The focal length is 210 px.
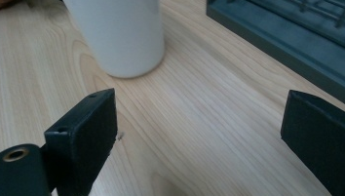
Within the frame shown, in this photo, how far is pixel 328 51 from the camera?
0.163 metres

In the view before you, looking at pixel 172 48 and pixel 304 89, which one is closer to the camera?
pixel 304 89

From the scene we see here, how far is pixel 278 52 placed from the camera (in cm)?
18.4

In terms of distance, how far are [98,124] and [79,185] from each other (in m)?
0.020

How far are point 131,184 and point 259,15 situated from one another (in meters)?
0.188

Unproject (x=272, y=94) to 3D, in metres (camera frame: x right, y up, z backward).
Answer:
(0.080, 0.002, -0.167)

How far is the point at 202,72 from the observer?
0.189m

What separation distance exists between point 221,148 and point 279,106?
2.27 inches

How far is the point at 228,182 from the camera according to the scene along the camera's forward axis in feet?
0.428

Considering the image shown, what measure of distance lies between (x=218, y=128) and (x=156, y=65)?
8.1cm

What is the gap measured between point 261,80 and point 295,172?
7.7cm

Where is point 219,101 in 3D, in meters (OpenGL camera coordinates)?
(0.038, -0.002, -0.168)

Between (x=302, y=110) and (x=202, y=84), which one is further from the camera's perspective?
(x=202, y=84)

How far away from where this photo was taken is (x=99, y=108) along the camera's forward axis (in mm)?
77

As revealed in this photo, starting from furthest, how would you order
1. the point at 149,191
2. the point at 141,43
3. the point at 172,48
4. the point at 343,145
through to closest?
the point at 172,48 > the point at 141,43 > the point at 149,191 > the point at 343,145

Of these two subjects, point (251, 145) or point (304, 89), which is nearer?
point (251, 145)

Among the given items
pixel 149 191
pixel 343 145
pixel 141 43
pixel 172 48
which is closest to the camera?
pixel 343 145

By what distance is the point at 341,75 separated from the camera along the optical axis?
15.2 centimetres

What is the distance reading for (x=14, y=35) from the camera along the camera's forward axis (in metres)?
0.255

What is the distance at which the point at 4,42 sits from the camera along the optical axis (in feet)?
0.814

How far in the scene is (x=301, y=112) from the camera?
81mm

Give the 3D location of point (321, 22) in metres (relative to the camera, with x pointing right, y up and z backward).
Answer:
(0.128, 0.065, -0.176)

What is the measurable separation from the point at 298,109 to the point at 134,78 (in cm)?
14.0
